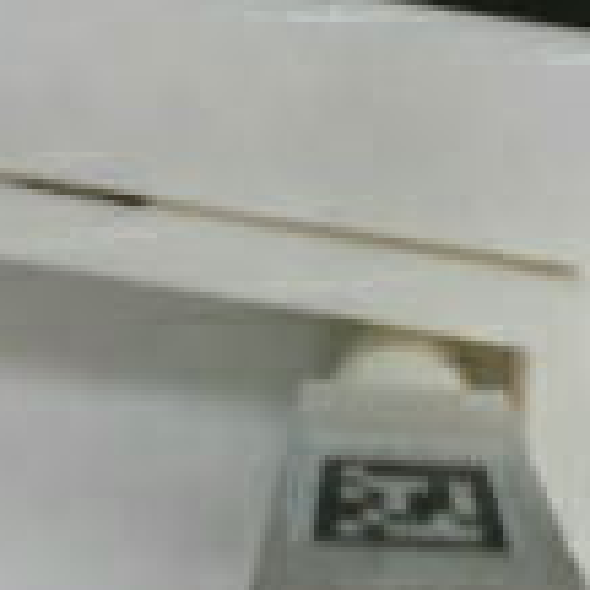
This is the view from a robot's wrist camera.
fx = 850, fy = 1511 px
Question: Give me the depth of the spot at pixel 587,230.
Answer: 12.6 cm

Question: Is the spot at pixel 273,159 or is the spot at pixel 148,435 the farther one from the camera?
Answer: the spot at pixel 148,435

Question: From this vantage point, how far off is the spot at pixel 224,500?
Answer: 16.3 cm

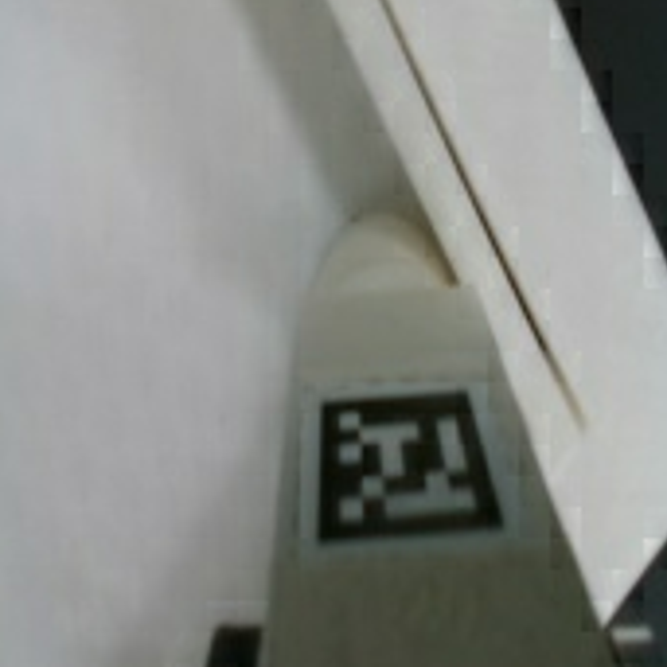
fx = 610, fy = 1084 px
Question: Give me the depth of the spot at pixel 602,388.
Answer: 10.6 cm

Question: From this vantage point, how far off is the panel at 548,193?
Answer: 10.2 cm

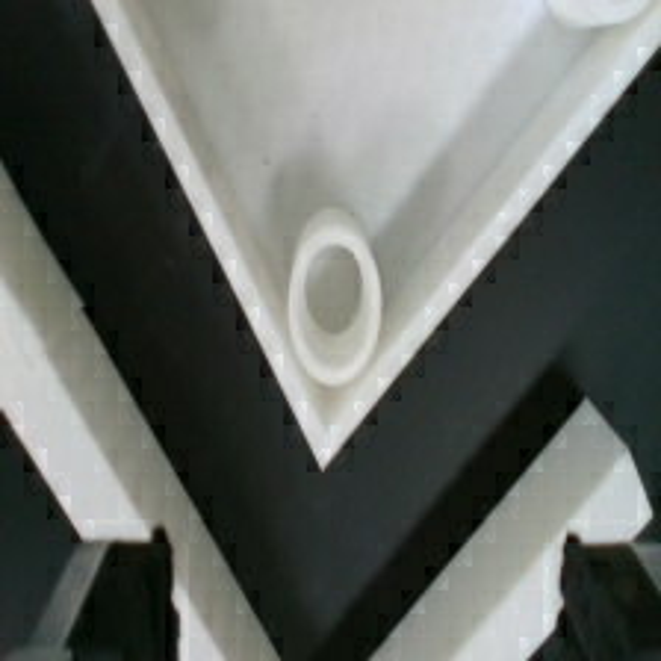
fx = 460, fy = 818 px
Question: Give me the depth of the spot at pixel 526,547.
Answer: 18.3 cm

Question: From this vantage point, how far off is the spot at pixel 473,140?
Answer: 17.2 cm

